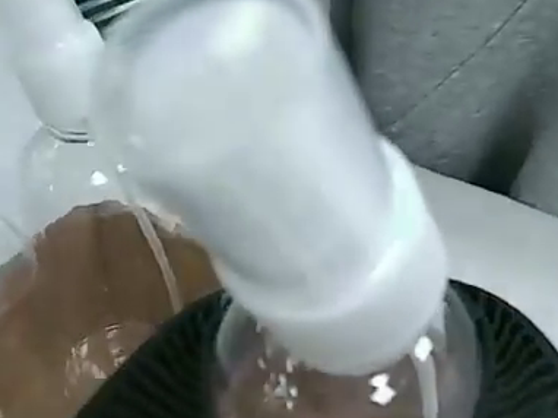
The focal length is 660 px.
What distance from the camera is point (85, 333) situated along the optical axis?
23.4cm

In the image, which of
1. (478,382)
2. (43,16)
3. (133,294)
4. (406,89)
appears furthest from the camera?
(406,89)

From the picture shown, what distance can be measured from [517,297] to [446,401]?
18.9cm

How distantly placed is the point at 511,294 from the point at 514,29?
0.115 meters

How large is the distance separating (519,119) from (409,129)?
5.8cm

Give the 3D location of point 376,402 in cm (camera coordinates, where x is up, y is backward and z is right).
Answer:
(-3.0, -10.2, 1.5)

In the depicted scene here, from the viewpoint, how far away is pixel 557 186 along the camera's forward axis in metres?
0.304

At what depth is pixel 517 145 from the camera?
0.308 metres

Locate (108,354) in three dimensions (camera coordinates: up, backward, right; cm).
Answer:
(-5.0, -23.4, -5.7)

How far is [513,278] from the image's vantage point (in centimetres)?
28.3

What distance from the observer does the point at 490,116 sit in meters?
0.307

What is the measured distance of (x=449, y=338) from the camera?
0.337 ft

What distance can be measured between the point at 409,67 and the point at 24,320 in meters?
0.205

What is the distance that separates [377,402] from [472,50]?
0.230 m

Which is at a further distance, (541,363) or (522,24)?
(522,24)

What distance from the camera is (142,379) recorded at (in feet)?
0.332

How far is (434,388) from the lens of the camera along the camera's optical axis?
0.330 feet

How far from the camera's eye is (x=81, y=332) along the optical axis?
23.2cm

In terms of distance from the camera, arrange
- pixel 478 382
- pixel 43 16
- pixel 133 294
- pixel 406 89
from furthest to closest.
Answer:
pixel 406 89, pixel 133 294, pixel 43 16, pixel 478 382

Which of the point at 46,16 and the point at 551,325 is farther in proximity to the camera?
the point at 551,325

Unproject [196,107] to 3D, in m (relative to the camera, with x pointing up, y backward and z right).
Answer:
(0.011, -0.073, -0.009)

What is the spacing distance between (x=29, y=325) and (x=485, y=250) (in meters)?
0.191

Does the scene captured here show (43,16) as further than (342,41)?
No
